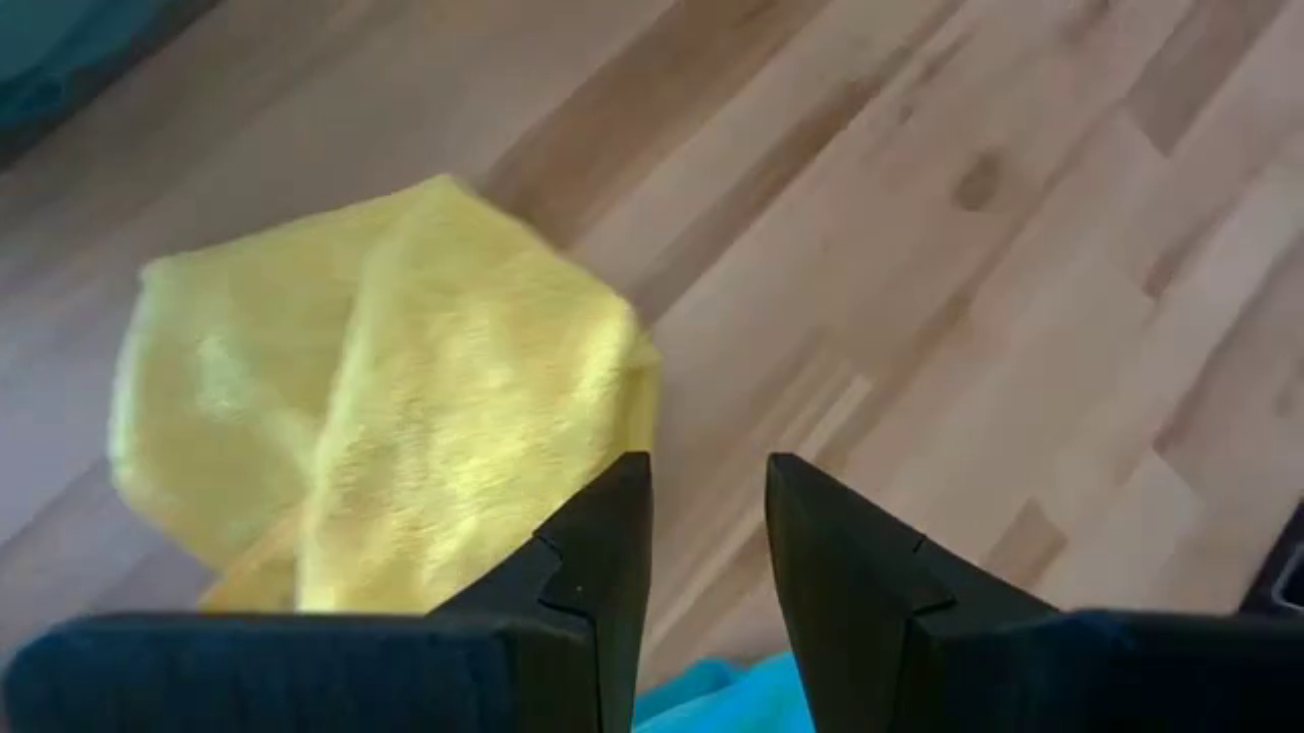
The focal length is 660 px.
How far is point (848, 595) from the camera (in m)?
0.072
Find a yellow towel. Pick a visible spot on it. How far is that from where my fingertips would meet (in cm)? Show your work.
Where the fingertips would meet: pixel (718, 488), depth ≈ 11.0 cm
Yellow towel: pixel (388, 373), depth ≈ 21.0 cm
Forward = object depth − fingertip depth = 21.0 − 11.0 = 10.0 cm
Right of the fingertips ≈ -9.6 cm
Down from the fingertips ≈ -1.9 cm
Distance = √(forward² + right² + down²) = √(10.0² + (-9.6)² + (-1.9)²) = 14.0 cm
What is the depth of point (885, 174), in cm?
29.5
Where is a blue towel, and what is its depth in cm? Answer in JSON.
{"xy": [722, 699], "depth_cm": 24.3}
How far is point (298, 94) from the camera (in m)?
0.233
